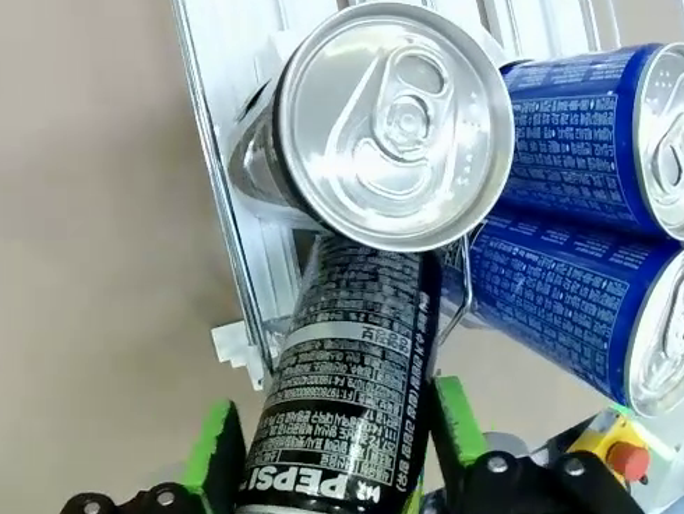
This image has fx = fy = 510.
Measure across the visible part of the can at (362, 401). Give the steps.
True span ≈ 4.1 cm
Edge pixels: (272, 384), (423, 414)
Span in the image = √((423 - 272)² + (414 - 384)²) = 154 px
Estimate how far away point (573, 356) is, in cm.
13.0
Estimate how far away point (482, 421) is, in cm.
28.1
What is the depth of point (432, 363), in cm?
14.6
